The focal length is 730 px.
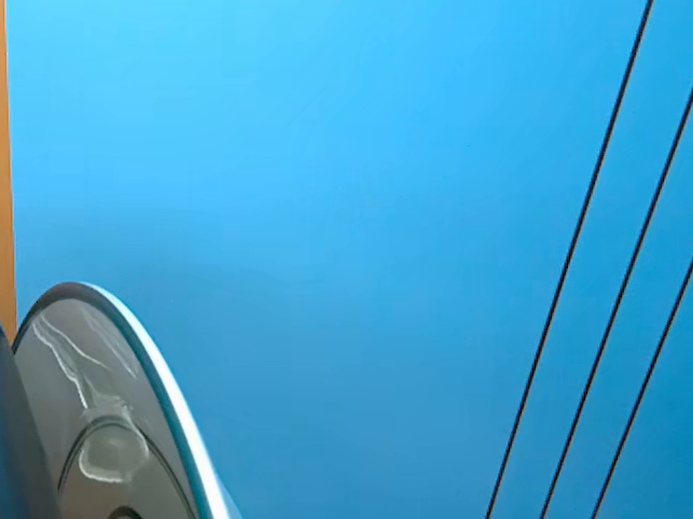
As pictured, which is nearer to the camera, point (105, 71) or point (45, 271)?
point (105, 71)

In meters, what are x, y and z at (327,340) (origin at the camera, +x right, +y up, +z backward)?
(-0.016, -0.046, -0.469)

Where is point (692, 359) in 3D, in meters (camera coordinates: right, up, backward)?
(0.195, -0.056, -0.545)

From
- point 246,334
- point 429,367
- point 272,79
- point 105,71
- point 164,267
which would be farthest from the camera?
point 429,367

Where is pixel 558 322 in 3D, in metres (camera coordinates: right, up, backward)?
(0.116, -0.034, -0.507)

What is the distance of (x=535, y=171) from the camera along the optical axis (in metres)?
0.455

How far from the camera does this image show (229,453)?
1.604 ft

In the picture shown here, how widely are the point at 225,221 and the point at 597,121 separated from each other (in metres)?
0.201

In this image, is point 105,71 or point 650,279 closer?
point 105,71

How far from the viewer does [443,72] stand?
41.2 centimetres

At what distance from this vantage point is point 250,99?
38.6 cm

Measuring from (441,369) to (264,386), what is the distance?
4.31 inches

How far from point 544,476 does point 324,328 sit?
0.195 m

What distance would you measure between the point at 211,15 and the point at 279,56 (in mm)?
41

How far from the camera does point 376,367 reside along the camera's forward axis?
488mm

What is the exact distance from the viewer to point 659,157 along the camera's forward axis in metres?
0.471

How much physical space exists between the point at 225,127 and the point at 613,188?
219mm

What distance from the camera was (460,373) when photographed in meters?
0.507

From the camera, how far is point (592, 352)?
0.525m

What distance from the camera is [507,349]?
1.665 feet

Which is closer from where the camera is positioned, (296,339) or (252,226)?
(252,226)

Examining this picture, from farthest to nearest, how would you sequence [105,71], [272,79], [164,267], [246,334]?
[246,334], [164,267], [272,79], [105,71]
